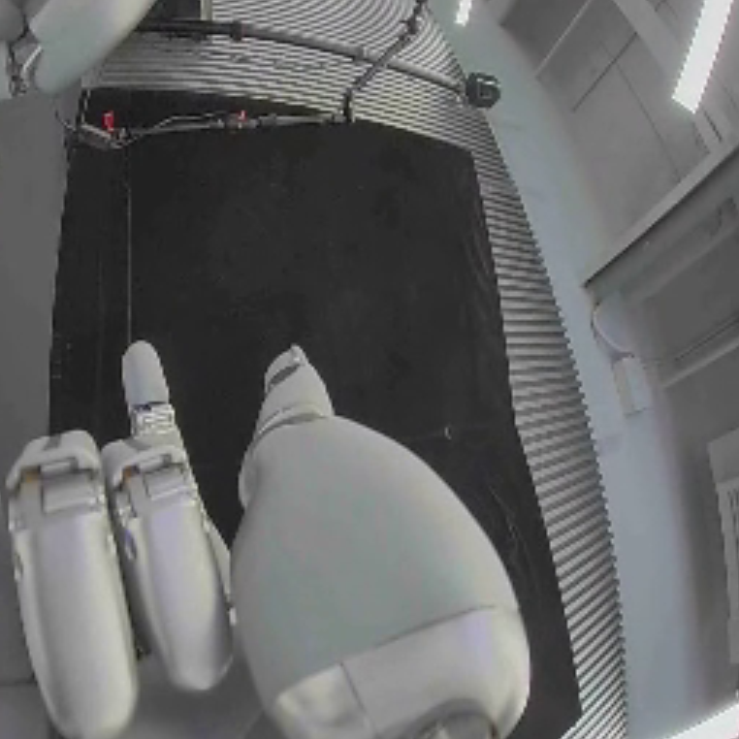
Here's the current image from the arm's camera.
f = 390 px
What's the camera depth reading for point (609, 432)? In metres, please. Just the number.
1.70
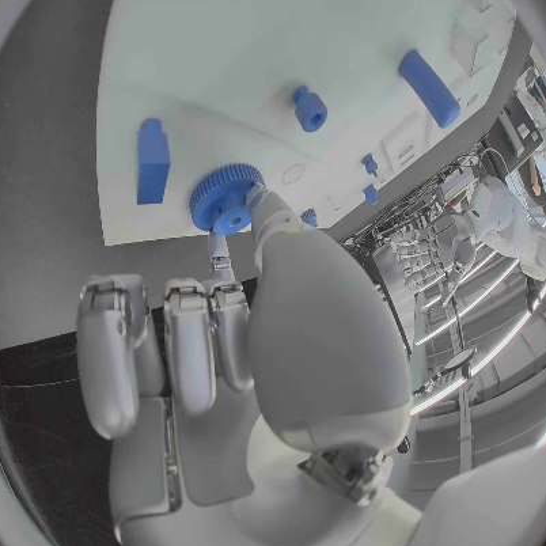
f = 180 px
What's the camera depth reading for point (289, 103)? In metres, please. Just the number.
0.07
